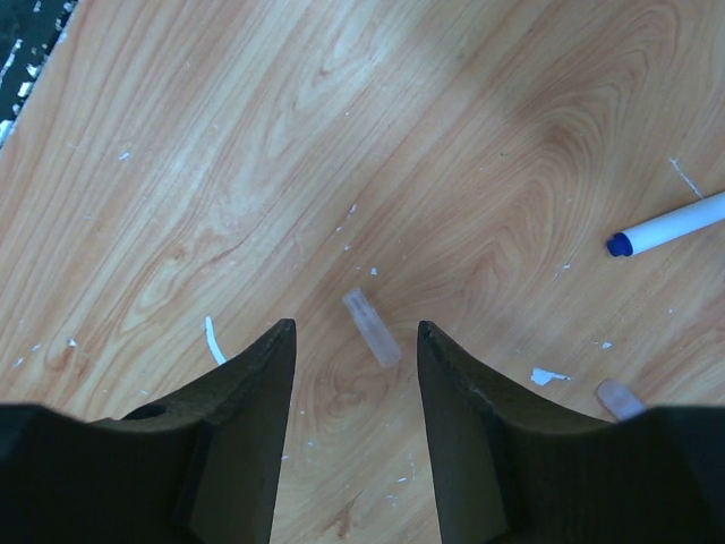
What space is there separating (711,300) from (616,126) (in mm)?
84

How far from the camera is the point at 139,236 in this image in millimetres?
171

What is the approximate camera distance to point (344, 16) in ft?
0.49

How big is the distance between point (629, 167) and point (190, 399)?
0.17 m

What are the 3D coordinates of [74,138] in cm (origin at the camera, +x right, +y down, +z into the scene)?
(-10.5, -4.8, 16.1)

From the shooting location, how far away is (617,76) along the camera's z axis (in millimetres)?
155

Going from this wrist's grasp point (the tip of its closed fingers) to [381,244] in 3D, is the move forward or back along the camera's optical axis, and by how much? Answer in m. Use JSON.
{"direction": "forward", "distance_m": 0.023}

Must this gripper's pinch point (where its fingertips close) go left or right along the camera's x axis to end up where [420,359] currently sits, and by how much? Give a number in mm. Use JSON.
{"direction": "right", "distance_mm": 25}

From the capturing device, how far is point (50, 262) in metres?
0.17

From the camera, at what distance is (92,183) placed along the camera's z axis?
6.51 inches

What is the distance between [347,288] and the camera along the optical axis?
0.18 m

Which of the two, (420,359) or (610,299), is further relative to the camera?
(610,299)

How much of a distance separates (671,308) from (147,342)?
0.710ft

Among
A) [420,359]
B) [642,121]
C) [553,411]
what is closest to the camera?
[553,411]

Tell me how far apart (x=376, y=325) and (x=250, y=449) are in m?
0.09

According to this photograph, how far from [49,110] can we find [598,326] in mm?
228

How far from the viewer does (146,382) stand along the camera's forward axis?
188 millimetres

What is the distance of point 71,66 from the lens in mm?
155

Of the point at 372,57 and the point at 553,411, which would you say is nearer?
the point at 553,411

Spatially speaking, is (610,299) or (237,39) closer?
(237,39)

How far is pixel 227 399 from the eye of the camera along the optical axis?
0.268ft

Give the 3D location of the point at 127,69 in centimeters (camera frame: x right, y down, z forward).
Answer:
(-8.2, -7.1, 15.5)

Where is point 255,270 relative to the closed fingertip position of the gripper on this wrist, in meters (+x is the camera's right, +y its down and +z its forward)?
(-0.035, -0.019, 0.025)

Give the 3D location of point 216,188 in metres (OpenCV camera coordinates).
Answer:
(-0.054, -0.030, 0.166)

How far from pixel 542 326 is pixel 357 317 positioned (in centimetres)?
7.6

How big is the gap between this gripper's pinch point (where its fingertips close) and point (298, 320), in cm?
3.6

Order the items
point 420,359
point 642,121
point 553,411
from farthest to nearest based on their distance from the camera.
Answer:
point 642,121 → point 420,359 → point 553,411
